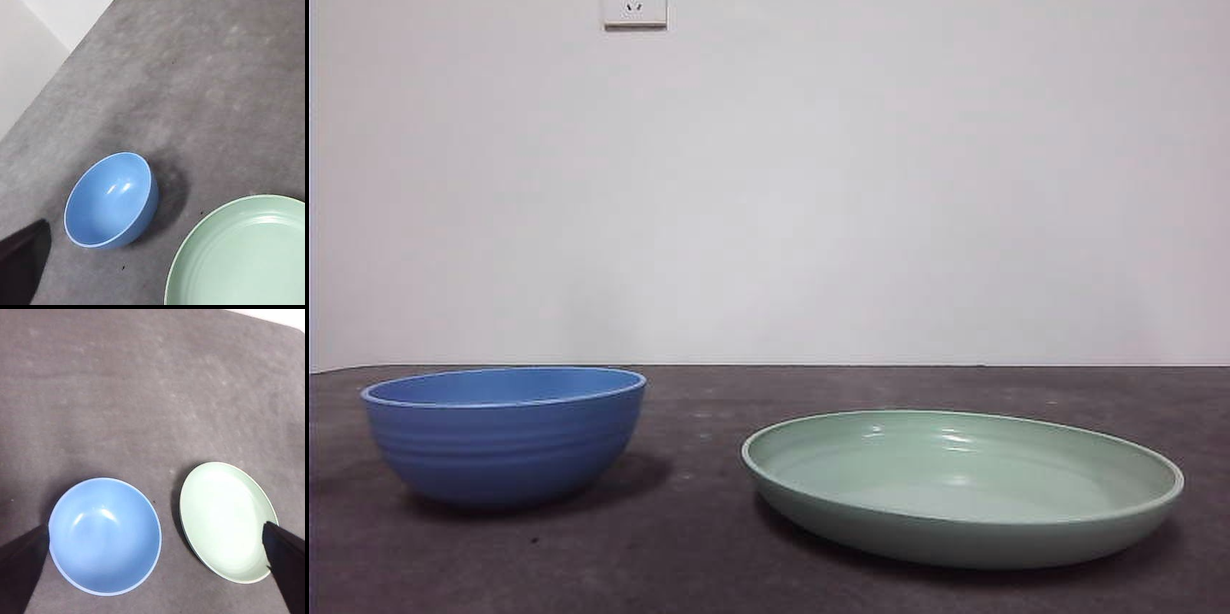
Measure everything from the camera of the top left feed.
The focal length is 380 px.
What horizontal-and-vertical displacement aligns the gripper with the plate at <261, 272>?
73 mm right and 205 mm down.
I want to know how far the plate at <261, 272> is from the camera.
The camera is 403 mm from the plate at <261, 272>.
